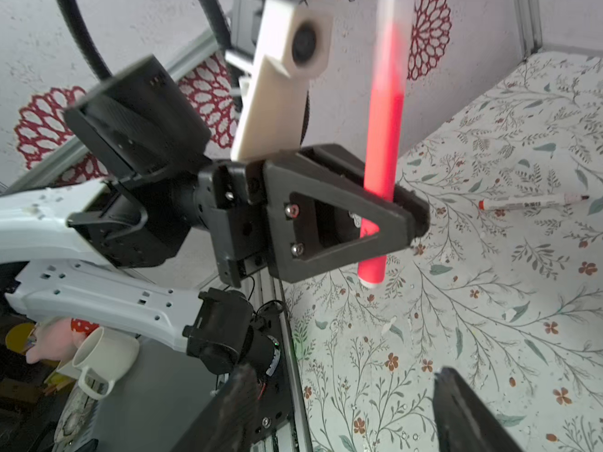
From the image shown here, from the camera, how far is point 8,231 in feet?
1.032

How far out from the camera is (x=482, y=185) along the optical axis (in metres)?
0.458

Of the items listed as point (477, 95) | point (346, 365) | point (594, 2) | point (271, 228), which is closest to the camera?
point (271, 228)

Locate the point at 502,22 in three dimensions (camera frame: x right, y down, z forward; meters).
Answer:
(0.444, -0.422, 0.599)

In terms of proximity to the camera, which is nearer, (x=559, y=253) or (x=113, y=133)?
(x=113, y=133)

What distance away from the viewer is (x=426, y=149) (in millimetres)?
597

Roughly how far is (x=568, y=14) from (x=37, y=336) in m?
1.299

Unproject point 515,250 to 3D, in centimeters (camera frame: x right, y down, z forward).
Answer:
(28.0, 3.0, 36.5)

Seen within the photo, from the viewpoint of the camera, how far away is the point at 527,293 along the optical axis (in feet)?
1.077

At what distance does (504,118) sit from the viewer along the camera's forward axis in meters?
0.514

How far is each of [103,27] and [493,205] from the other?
2.138 ft

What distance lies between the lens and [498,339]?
32.2cm

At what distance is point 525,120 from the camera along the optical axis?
0.480 meters

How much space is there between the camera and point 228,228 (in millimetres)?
167

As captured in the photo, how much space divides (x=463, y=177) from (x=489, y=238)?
0.441 ft

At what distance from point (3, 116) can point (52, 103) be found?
0.241 feet

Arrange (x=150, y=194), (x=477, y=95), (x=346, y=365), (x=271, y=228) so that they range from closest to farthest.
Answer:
(x=271, y=228), (x=150, y=194), (x=346, y=365), (x=477, y=95)

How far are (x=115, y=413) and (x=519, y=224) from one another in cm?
79.9

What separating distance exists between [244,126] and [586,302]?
374mm

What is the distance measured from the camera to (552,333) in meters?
0.293

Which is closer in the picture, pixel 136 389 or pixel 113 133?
pixel 113 133

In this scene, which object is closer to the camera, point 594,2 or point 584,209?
point 584,209

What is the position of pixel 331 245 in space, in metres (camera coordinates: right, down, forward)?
(0.019, 0.011, 0.183)
